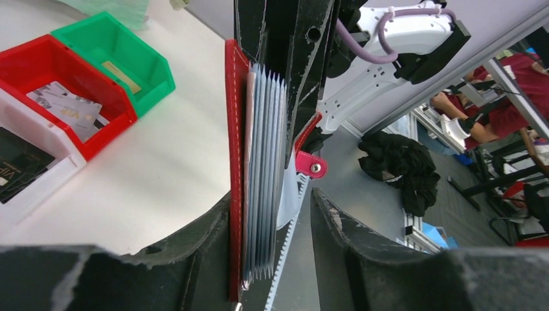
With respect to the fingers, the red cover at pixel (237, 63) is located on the left.
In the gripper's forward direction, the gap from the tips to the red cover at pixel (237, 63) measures 16 millimeters.
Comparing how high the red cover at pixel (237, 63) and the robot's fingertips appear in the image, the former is higher.
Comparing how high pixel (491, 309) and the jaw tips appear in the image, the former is lower.
